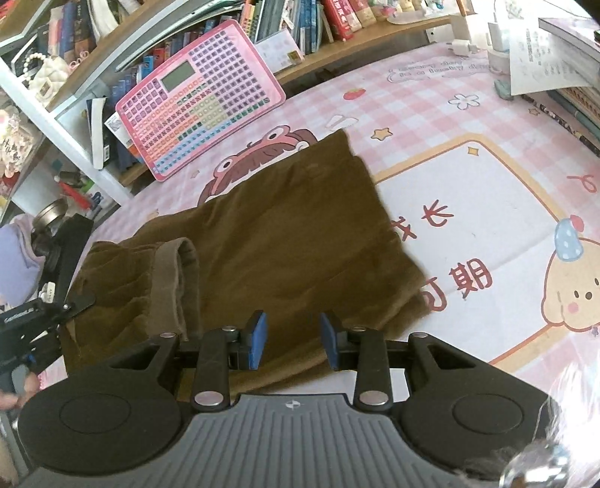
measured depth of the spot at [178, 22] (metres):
0.361
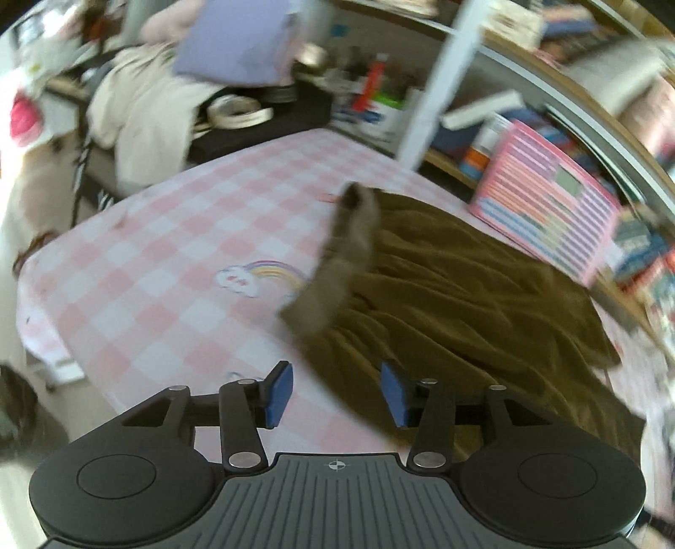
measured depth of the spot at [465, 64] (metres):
0.420
